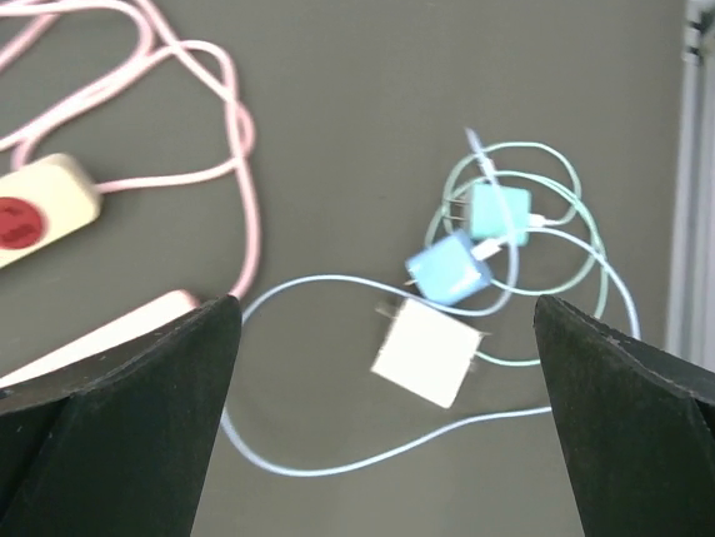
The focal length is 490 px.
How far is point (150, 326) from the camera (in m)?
0.315
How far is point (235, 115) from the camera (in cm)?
37.8
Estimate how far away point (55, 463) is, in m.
0.069
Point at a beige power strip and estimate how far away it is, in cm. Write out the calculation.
Position in the image: (48, 198)
Endpoints: (19, 170), (54, 241)
Apparent span = sqrt((54 - 19)**2 + (241 - 170)**2) = 79 px
Real span ~ 5.3 cm
Depth = focal length * real span / apparent span = 490 * 5.3 / 79 = 32.9 cm
